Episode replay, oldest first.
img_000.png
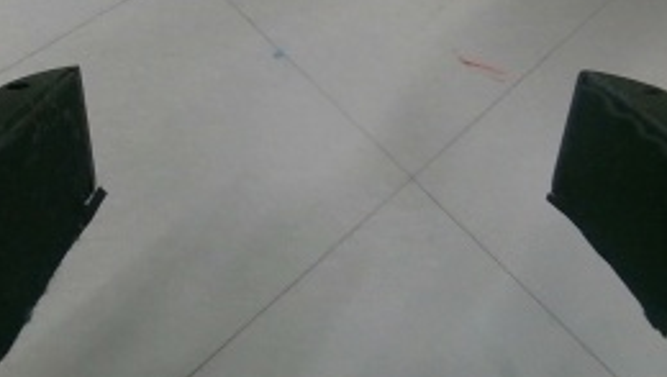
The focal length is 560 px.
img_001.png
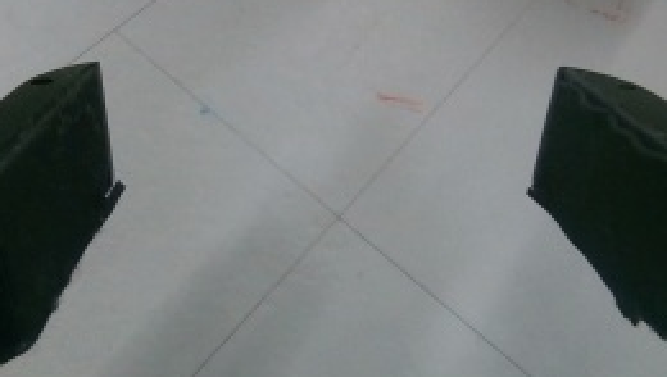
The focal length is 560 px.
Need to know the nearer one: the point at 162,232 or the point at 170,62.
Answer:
the point at 162,232
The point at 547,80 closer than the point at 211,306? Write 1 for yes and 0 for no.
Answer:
0
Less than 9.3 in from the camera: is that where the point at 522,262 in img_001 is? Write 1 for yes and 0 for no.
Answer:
1
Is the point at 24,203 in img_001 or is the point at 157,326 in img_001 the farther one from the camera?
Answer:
the point at 157,326 in img_001
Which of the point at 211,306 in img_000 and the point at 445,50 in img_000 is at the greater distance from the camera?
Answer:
the point at 445,50 in img_000
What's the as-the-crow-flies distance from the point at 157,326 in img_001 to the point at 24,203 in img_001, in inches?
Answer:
2.7 in
